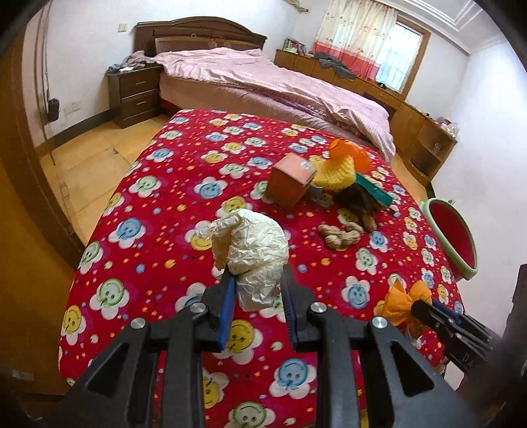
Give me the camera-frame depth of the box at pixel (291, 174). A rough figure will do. Its depth is about 23 cm.
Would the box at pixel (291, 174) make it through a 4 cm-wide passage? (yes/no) No.
